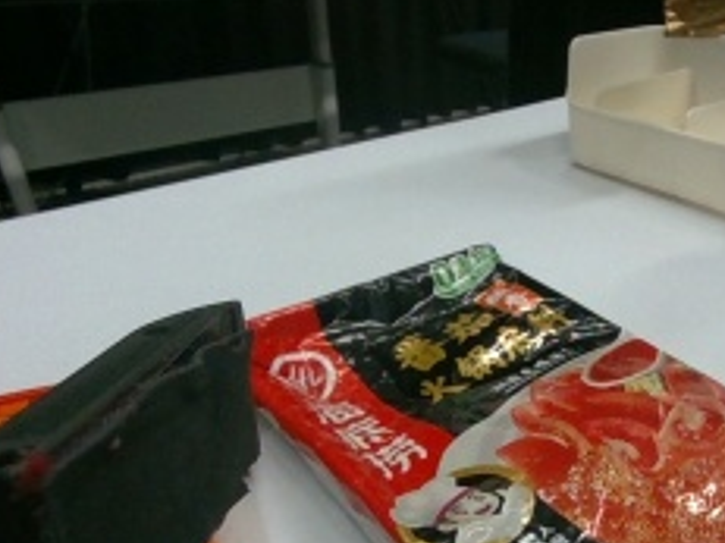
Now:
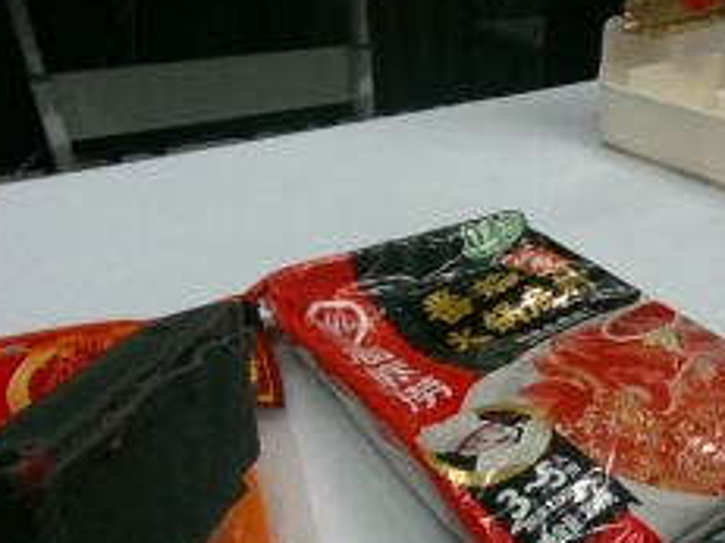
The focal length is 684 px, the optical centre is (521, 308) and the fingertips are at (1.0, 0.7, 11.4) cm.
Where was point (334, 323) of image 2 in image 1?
[300, 378]
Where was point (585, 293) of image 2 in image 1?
[562, 332]
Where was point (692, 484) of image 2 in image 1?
out of view
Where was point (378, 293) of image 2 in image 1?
[345, 342]
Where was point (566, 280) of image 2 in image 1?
[542, 319]
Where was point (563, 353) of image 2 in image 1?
[542, 403]
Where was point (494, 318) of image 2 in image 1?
[469, 364]
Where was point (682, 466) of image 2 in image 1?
[675, 529]
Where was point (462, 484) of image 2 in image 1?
out of view
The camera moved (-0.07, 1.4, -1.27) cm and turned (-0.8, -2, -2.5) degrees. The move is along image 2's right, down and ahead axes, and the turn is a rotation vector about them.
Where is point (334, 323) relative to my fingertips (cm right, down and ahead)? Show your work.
Same point in image 1: (300, 378)
Lens distortion: small
Corrected for the turn = (300, 378) rotated by (0.8, 2, 2.5) degrees = (324, 359)
Shift in y = 359 - 323 = 36 px
Pixels from centre = 359 - 308 = 51 px
Depth = (focal length * move down - pixels from centre * move ahead) / shift = (684 * 1.4 - 51 * (-1.27)) / 36 = (957.6 - (-64.77)) / 36 = 1022.37 / 36 = 28.4 cm
Right of the camera = (x - centre x) * depth / focal length = (334 - 521) * 28.4 / 684 = -7.8 cm
Down from the camera = (y - centre y) * depth / focal length = (323 - 308) * 28.4 / 684 = 0.6 cm
From the fingertips = (right, down, depth) - fingertips = (-7.8, 0.6, 28.4) - (1.0, 0.7, 11.4) = (-8.8, -0.1, 17.0) cm
Between the fingers? no
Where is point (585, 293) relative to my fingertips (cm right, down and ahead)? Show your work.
Same point in image 1: (562, 332)
Lens distortion: small
Corrected for the turn = (562, 332) rotated by (0.8, 2, 2.5) degrees = (585, 325)
Shift in y = 325 - 293 = 32 px
Pixels from centre = 325 - 308 = 17 px
Depth = (focal length * move down - pixels from centre * move ahead) / shift = (684 * 1.4 - 17 * (-1.27)) / 32 = (957.6 - (-21.59)) / 32 = 979.19 / 32 = 30.6 cm
Right of the camera = (x - centre x) * depth / focal length = (585 - 521) * 30.6 / 684 = 2.9 cm
Down from the camera = (y - centre y) * depth / focal length = (293 - 308) * 30.6 / 684 = -0.7 cm
From the fingertips = (right, down, depth) - fingertips = (2.9, -0.7, 30.6) - (1.0, 0.7, 11.4) = (1.9, -1.4, 19.2) cm
Between the fingers? no
